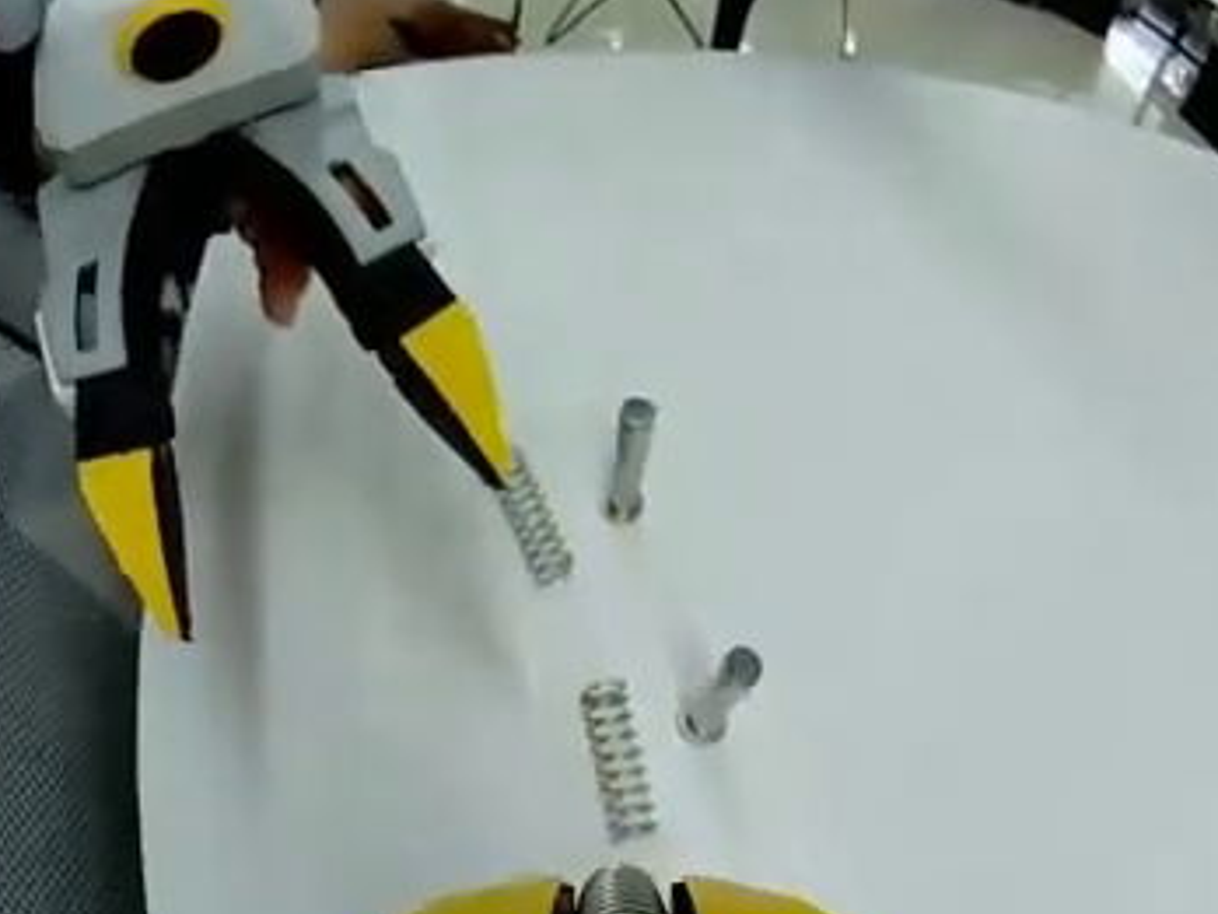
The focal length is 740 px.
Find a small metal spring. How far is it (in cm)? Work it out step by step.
Pixel: (610, 716)
Opposite edges: (599, 681), (636, 838)
Apparent span = sqrt((636 - 599)^2 + (838 - 681)^2) = 161 px
Actual span ≈ 5.4 cm
Distance = focal length * actual span / apparent span = 740 * 5.4 / 161 = 24.8 cm
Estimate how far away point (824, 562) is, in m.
0.277
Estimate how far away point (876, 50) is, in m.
2.070
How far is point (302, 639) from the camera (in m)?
0.252
